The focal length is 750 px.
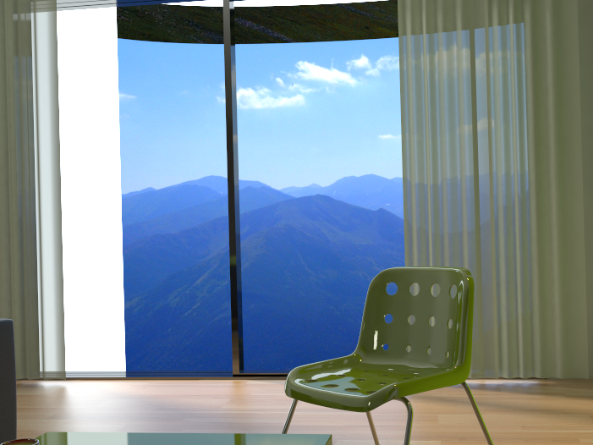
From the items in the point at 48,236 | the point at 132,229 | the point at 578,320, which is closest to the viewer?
the point at 578,320

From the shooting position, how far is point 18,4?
4882 millimetres

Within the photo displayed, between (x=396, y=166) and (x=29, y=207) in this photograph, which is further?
(x=396, y=166)

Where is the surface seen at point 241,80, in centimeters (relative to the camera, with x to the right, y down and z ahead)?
(-79, -205, 1095)

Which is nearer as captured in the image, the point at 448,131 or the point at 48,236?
the point at 448,131

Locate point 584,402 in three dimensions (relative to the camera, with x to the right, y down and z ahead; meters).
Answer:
(1.45, 0.90, 3.68)

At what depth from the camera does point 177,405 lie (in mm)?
3997

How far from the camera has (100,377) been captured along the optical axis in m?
4.84

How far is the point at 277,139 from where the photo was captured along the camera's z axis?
35.8 feet

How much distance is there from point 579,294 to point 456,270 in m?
2.03

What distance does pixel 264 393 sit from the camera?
166 inches

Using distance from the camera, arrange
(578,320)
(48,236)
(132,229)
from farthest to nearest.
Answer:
(132,229), (48,236), (578,320)

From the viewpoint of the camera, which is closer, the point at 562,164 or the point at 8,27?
the point at 562,164

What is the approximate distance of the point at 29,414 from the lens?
3.94m

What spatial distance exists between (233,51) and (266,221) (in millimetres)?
6205

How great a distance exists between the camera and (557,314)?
13.7ft

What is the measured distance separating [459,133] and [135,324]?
7265mm

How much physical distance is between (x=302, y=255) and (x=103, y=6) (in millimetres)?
6247

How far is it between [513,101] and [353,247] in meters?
6.63

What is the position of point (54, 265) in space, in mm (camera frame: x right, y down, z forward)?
(-1505, 267, 4789)

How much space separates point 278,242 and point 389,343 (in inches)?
327

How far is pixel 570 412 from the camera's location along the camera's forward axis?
349cm

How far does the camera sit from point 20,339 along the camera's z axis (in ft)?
15.9
